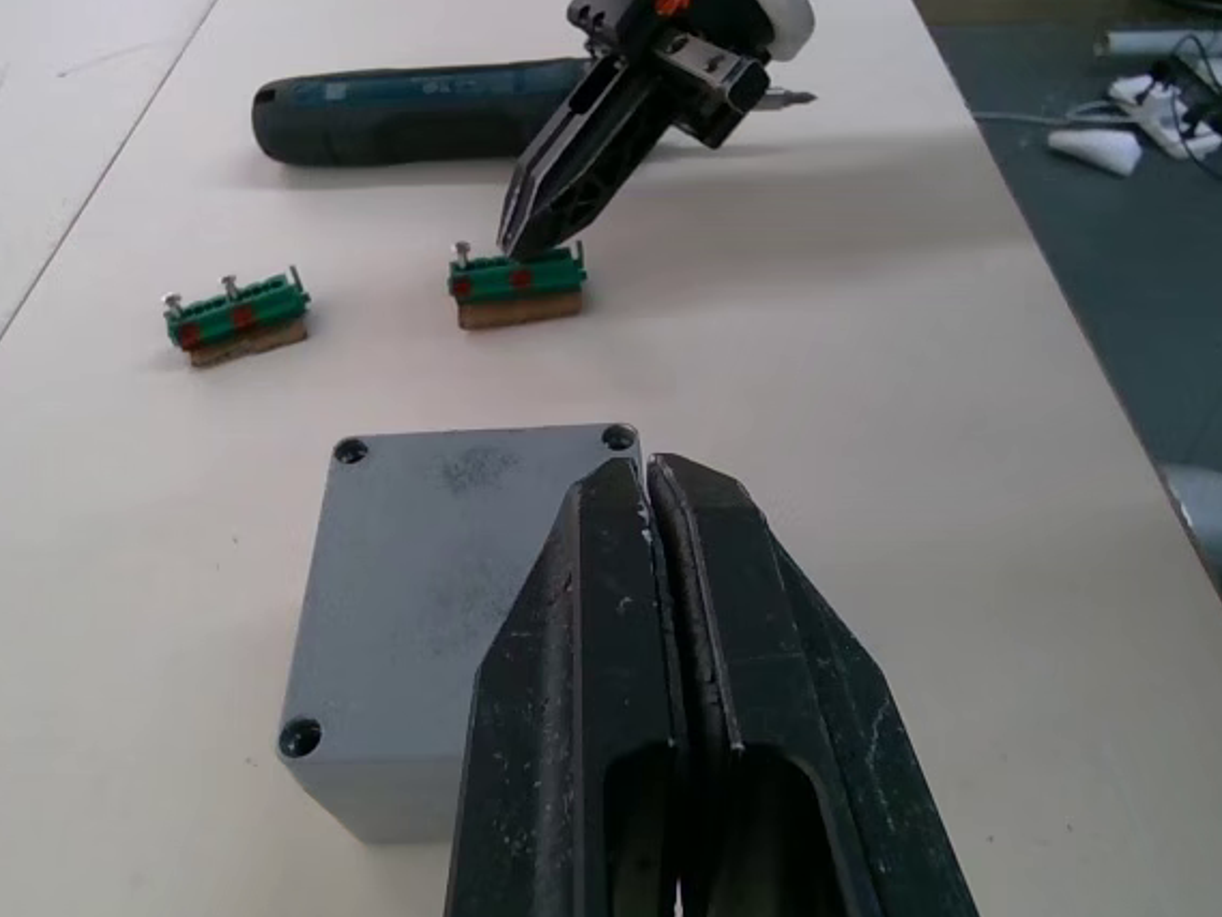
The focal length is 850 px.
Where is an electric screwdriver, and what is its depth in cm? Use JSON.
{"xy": [434, 108], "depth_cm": 34.9}
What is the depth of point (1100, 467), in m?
0.257
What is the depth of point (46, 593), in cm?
24.8
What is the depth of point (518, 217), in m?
0.285
